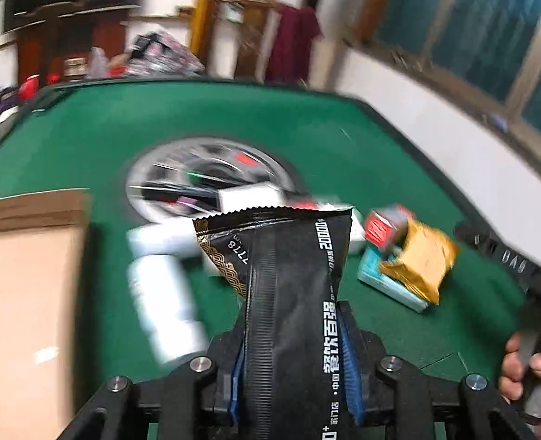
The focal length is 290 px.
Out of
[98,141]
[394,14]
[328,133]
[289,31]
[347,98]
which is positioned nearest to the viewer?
[98,141]

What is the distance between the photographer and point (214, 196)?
0.29 m

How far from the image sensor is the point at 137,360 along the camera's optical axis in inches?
6.22

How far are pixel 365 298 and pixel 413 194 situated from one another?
9.29 inches

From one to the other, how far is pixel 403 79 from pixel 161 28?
173.6 centimetres

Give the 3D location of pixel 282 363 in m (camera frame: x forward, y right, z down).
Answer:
(0.077, 0.003, 0.042)

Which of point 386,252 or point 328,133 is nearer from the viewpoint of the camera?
point 386,252

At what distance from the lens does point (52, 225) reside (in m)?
0.21

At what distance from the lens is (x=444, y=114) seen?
3.670 feet

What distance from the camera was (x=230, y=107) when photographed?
0.49 metres

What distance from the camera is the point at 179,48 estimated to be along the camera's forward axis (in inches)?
59.86

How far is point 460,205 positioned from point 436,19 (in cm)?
148.1

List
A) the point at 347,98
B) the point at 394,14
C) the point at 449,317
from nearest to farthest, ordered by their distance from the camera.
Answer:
the point at 449,317 < the point at 347,98 < the point at 394,14

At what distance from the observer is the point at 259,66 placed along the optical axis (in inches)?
46.77

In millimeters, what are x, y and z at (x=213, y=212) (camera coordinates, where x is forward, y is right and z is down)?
(275, -56, -7)

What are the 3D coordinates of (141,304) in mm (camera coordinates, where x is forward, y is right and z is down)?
(180, -92, 58)

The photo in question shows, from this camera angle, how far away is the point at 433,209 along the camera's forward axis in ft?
1.23

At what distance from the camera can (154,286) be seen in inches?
7.09

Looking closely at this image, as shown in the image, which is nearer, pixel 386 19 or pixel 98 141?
pixel 98 141

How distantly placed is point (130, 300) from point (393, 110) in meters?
1.65

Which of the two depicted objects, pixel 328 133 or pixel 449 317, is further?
pixel 328 133

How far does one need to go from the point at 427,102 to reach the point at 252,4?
0.97 meters

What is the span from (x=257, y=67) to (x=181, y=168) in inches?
42.46
